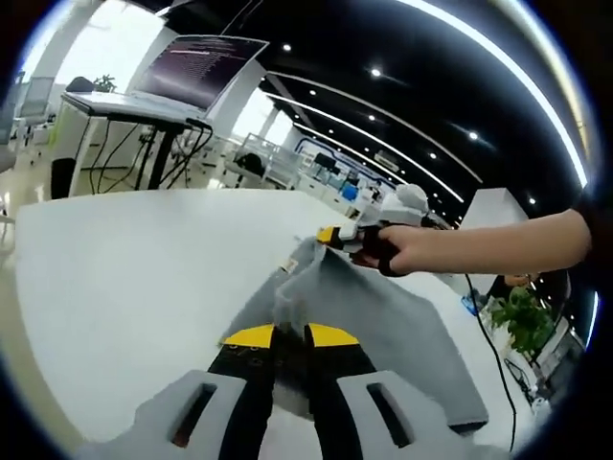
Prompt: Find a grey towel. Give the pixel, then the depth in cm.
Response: <384, 327>, 23.5 cm

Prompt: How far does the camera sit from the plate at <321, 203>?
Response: I don't see any plate in this image.

